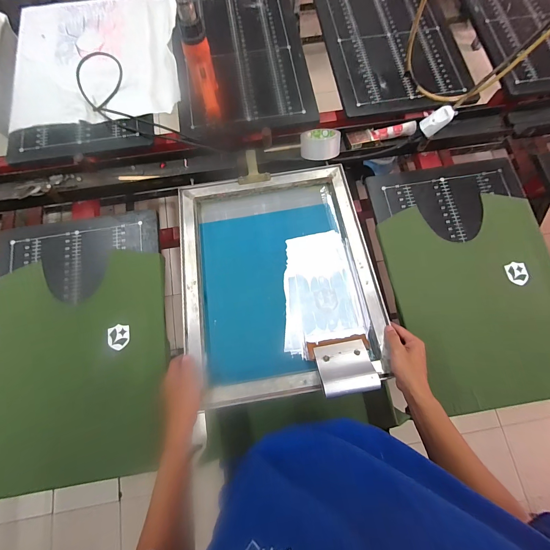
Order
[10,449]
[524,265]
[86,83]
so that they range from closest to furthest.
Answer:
[10,449] < [524,265] < [86,83]

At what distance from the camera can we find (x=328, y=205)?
68.7cm

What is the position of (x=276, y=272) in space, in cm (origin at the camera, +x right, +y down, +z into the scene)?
(0.2, -0.6, 64.6)

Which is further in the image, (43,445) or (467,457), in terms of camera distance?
(43,445)

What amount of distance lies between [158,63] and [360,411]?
111.3cm

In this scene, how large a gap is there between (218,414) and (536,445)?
147.5cm

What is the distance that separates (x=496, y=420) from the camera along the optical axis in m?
1.28

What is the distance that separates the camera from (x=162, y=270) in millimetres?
684

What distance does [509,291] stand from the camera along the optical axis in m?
0.68

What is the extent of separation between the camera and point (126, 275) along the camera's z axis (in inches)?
26.67

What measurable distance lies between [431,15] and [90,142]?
108.4cm

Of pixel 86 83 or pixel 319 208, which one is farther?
pixel 86 83

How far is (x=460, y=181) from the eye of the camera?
28.83 inches

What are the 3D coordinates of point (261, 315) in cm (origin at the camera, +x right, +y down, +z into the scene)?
(-3.0, 8.9, 61.0)

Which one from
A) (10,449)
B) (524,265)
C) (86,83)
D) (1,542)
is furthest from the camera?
(1,542)

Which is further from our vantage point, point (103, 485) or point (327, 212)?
point (103, 485)

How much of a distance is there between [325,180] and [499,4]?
849 millimetres

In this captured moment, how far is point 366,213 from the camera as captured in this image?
76.2cm

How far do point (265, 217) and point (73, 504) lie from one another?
58.18 inches

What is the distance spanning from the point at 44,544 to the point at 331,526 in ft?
5.25

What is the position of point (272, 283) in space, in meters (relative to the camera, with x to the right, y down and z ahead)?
(-0.006, 0.019, 0.638)

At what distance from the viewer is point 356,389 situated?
1.614ft

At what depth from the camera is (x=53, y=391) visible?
0.61 metres
